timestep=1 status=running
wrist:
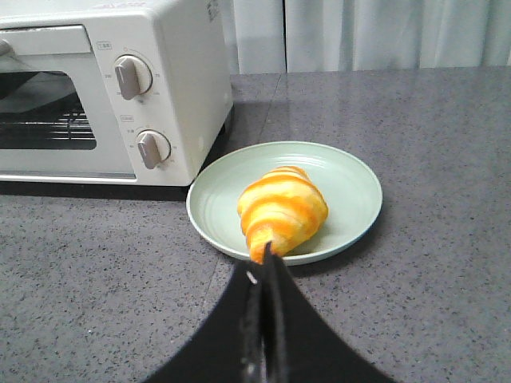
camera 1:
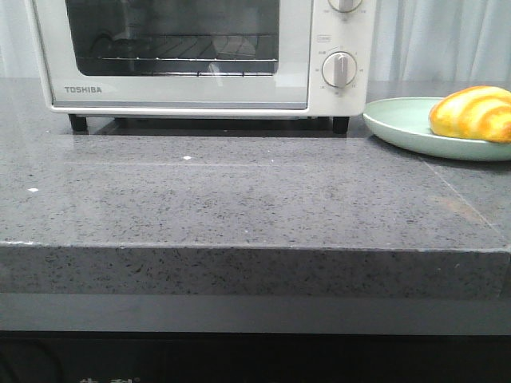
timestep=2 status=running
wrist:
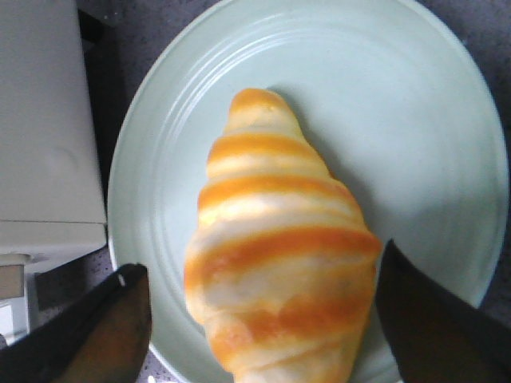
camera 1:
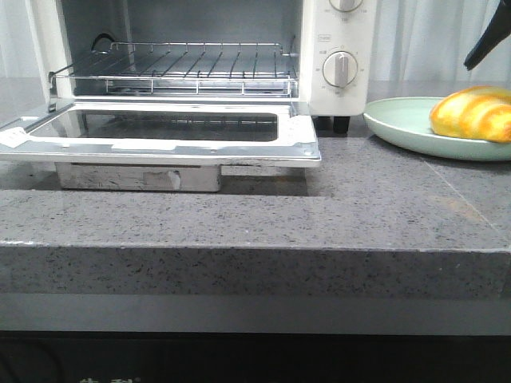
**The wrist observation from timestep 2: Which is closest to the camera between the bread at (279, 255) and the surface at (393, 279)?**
the surface at (393, 279)

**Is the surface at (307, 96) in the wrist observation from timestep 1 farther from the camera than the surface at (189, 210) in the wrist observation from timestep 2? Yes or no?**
yes

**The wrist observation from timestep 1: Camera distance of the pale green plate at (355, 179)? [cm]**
42.5cm

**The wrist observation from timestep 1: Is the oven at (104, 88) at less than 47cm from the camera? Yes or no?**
yes

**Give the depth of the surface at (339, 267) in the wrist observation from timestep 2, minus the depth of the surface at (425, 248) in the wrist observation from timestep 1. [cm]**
-22.4cm

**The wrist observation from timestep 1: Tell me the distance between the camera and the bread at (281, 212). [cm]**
32.7cm

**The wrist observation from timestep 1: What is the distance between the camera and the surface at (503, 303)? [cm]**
30.2cm

